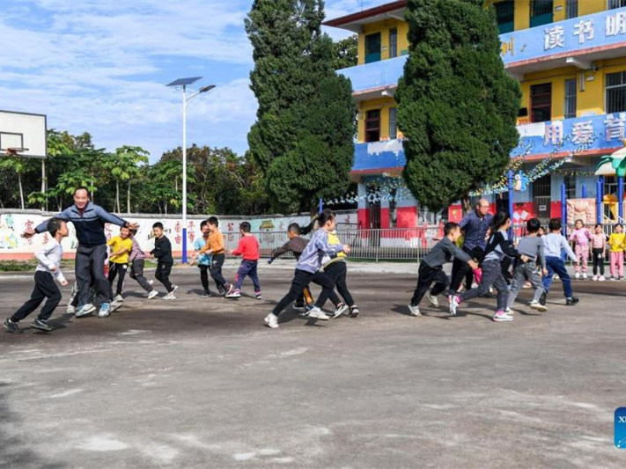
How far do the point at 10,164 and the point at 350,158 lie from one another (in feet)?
77.8

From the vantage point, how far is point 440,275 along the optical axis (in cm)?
1208

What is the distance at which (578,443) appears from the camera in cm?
455

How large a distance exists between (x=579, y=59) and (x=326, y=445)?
27.3 metres

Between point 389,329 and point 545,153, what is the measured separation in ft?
70.9

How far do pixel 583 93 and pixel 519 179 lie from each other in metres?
4.37

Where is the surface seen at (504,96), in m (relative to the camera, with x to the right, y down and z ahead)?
(7.27, -5.24, 27.30)

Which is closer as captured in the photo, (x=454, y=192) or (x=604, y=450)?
(x=604, y=450)

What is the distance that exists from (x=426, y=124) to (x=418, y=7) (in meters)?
4.52

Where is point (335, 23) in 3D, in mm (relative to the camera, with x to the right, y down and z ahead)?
(1149, -11019, 37706)

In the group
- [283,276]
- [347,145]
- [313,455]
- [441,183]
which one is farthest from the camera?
[347,145]

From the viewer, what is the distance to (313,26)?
116ft

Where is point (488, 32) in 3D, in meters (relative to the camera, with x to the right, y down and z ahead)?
(6.70, -7.70, 27.54)

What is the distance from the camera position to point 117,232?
132ft

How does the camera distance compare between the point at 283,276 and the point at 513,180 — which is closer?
the point at 283,276

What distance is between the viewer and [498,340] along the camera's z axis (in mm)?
9075

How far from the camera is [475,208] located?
13432 mm

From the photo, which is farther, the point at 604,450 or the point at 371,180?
the point at 371,180

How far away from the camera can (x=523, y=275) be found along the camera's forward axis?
12026 mm

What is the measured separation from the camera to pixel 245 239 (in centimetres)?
1444

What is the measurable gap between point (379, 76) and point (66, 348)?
28763mm

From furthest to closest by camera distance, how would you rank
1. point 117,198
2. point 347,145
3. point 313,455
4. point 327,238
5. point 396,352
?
point 117,198 > point 347,145 > point 327,238 > point 396,352 > point 313,455

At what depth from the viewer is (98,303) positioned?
12.2 m
